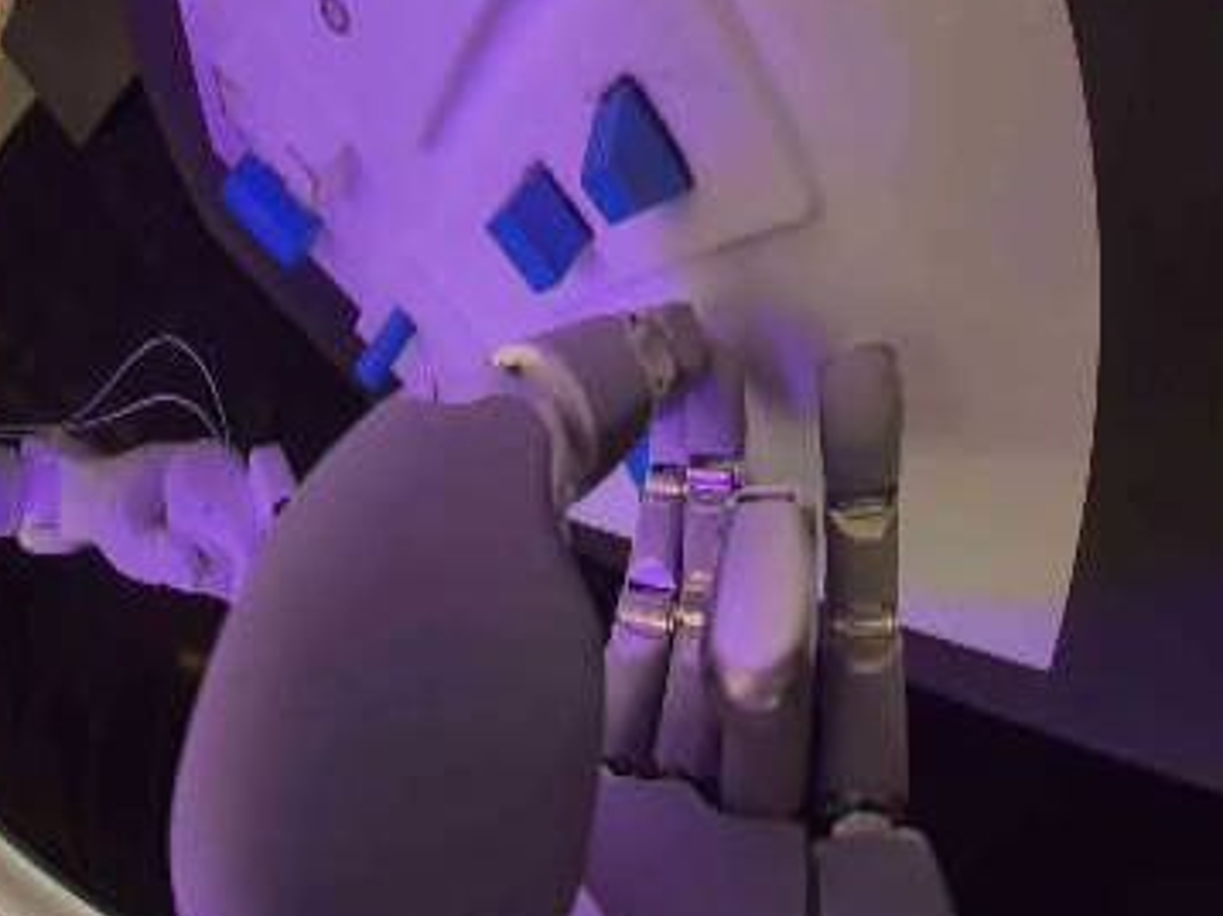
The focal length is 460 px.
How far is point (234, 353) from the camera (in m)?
0.56
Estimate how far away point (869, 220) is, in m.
0.07
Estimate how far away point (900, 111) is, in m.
0.06
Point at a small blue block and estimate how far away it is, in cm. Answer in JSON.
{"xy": [630, 162], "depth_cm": 8.0}
